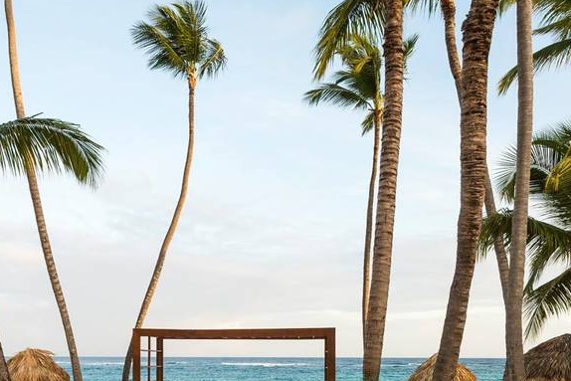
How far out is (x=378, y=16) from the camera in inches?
510

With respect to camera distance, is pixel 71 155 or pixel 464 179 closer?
pixel 464 179

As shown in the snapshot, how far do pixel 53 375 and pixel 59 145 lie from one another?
389 inches

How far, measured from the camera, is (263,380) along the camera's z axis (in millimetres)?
70299

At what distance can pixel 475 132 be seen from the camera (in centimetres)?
768

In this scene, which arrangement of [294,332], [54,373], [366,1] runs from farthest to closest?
[54,373], [294,332], [366,1]

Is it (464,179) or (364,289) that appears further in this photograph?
(364,289)

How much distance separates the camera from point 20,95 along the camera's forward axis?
57.7 ft

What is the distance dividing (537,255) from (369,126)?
929cm

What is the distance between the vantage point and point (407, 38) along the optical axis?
24092mm

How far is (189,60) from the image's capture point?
2310 centimetres

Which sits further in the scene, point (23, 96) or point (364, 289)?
point (364, 289)

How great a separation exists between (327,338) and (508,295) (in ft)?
19.4

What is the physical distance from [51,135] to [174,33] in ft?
34.2

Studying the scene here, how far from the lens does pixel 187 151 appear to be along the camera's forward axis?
75.8ft

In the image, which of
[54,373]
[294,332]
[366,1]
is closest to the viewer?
[366,1]

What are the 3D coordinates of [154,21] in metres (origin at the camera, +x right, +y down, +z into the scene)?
(-3.62, -4.68, 22.66)

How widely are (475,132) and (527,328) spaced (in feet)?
39.1

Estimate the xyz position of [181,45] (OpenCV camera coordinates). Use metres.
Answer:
(-2.89, -4.03, 22.79)

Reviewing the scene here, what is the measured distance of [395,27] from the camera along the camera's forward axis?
9.93 meters

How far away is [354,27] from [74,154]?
16.1 ft

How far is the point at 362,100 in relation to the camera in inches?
964

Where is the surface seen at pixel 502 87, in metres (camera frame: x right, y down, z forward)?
(4.92, -2.35, 19.16)
